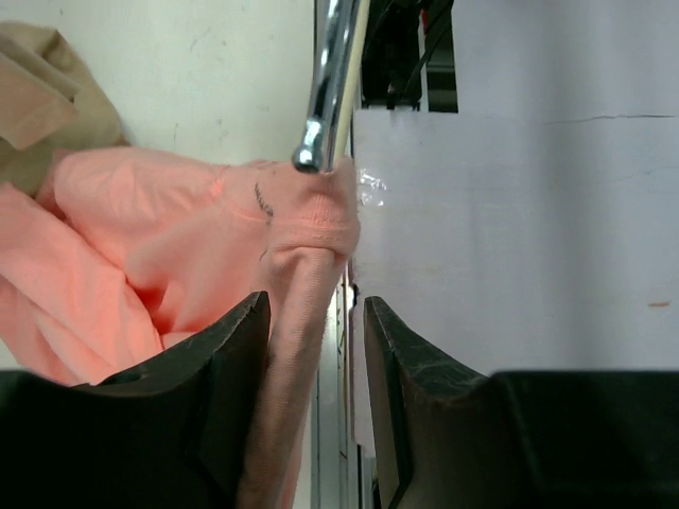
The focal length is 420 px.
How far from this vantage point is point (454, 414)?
0.048m

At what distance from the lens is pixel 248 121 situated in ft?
1.561

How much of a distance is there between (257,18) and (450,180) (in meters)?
0.303

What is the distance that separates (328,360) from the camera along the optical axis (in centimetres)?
44.0

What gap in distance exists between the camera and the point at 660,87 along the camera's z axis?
51.0 centimetres

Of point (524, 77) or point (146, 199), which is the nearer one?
point (146, 199)

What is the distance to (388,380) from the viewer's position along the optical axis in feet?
0.333

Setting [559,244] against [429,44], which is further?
[429,44]

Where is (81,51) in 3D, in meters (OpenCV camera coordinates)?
(-0.293, -0.243, 0.482)

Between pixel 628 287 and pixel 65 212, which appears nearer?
pixel 65 212

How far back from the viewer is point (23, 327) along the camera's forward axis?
39.4 cm

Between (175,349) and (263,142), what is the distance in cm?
40.8

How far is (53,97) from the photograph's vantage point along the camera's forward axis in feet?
1.035

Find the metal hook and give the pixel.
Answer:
[329,85]

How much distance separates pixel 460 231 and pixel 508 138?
132mm

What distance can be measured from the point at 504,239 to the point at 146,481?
0.463 meters

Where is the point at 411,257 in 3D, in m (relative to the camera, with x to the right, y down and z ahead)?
(0.087, -0.001, 0.456)

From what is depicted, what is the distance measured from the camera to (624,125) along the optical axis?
500 mm
